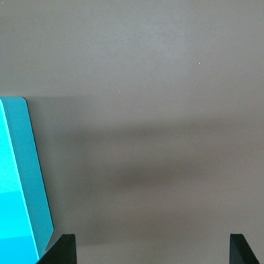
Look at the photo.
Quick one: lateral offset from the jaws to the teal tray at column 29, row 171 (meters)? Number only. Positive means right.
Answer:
-0.252
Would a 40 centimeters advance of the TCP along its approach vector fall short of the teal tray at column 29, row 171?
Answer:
No
